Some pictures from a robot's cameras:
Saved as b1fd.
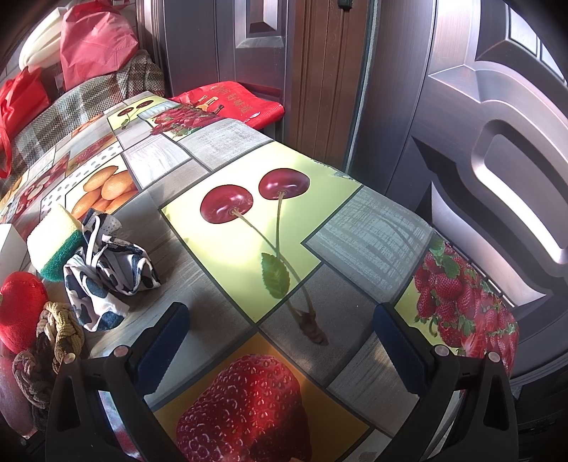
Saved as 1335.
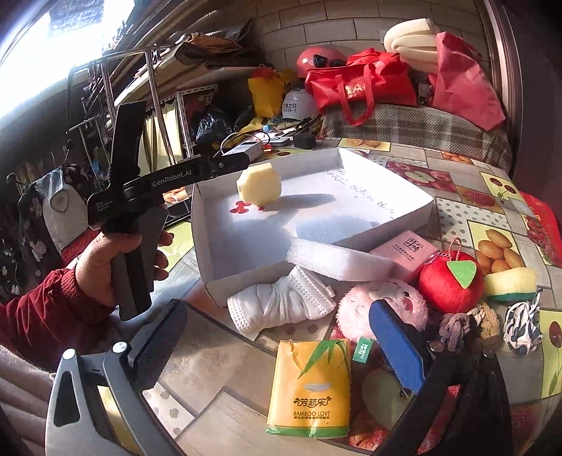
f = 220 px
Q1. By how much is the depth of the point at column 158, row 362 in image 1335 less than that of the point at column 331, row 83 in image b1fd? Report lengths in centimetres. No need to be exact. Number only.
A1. 16

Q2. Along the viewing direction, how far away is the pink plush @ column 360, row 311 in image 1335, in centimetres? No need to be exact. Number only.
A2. 14

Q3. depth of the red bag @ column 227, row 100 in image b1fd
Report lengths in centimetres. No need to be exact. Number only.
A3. 51

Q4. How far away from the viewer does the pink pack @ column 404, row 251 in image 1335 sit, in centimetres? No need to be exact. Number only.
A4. 19

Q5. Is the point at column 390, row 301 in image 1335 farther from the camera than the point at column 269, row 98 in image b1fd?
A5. no

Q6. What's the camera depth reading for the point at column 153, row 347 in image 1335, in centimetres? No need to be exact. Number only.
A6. 7

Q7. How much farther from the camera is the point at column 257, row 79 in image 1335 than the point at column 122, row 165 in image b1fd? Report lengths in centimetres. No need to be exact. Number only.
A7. 59

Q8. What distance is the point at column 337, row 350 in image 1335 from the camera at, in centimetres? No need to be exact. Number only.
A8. 13

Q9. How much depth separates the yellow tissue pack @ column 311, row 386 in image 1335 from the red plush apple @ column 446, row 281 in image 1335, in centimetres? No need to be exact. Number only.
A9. 2

